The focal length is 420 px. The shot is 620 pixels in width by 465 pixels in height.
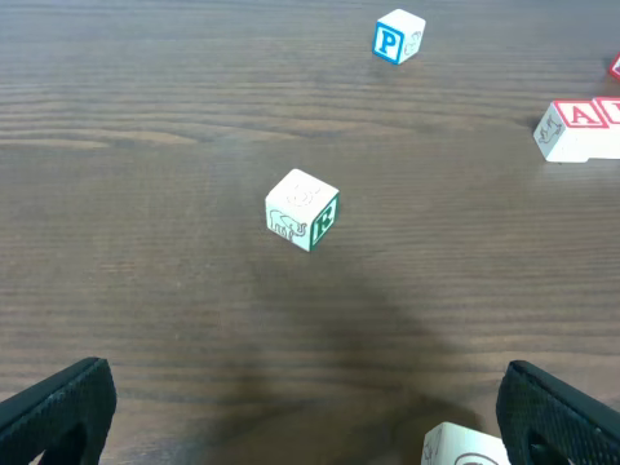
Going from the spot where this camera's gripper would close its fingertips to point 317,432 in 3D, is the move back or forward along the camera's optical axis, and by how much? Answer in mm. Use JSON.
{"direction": "forward", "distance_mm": 91}

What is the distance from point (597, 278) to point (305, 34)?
1.003 feet

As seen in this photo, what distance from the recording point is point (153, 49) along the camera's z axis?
0.363 m

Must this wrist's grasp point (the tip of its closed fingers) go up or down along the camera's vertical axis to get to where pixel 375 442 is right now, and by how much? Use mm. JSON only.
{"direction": "down", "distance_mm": 59}

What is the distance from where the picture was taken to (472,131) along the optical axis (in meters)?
0.313

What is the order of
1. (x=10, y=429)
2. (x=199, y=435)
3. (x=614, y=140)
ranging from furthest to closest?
1. (x=614, y=140)
2. (x=199, y=435)
3. (x=10, y=429)

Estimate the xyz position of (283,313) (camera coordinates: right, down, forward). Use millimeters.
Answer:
(-14, 42, 220)

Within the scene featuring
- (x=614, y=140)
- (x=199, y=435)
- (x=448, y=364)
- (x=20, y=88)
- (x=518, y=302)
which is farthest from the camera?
(x=20, y=88)

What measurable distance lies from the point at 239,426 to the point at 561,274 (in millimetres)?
195

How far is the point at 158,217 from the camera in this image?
0.831 ft

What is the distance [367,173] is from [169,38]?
0.234 meters

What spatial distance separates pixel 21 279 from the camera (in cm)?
22.4

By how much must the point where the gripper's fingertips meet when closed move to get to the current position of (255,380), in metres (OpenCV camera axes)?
(-0.024, 0.036, 0.103)

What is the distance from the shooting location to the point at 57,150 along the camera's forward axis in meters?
0.285

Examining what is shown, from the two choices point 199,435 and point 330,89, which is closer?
point 199,435

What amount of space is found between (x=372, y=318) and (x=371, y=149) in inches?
5.11

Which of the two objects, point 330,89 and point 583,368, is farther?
point 330,89

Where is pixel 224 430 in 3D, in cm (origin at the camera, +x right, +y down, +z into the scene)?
(-3.8, 8.8, 18.5)

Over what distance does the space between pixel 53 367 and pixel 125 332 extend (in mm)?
35

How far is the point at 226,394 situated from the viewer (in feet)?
0.638

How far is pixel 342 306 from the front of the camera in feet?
0.734

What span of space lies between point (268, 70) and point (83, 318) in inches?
9.49

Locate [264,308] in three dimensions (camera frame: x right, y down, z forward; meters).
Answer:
(-0.024, 0.040, 0.221)

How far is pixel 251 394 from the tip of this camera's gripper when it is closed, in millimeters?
111

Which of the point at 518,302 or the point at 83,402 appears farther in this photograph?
the point at 518,302

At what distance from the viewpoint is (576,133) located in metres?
0.276

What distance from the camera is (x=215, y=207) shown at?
260 millimetres
